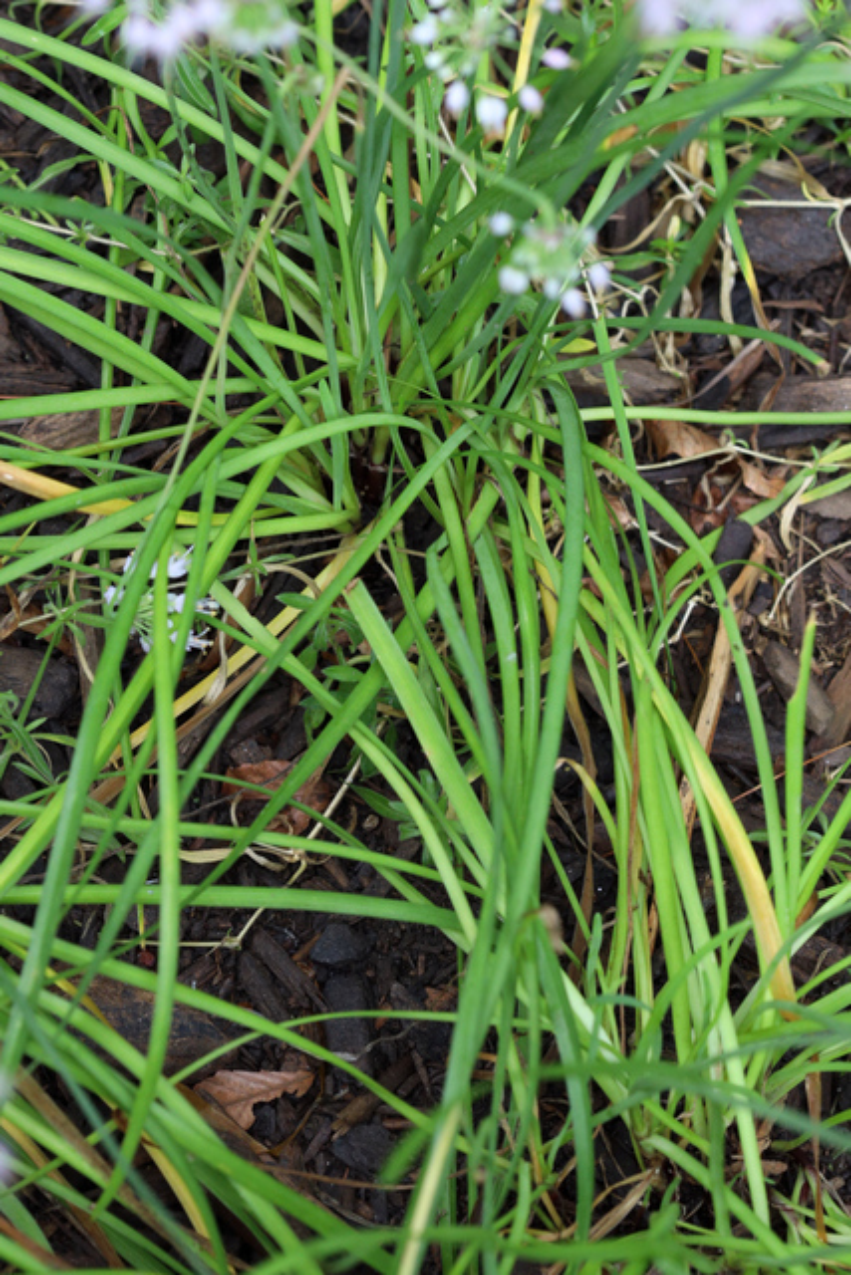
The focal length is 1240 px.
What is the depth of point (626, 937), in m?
0.510
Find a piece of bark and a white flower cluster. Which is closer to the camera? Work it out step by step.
Piece of bark: at (182, 1032), depth ~ 54.3 cm
White flower cluster: at (549, 261), depth ~ 34.9 cm
Depths: 34.9 < 54.3
Closer to the camera: white flower cluster
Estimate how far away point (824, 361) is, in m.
0.706
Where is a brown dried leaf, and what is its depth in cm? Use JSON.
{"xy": [252, 1090], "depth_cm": 53.9}
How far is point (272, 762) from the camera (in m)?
0.600
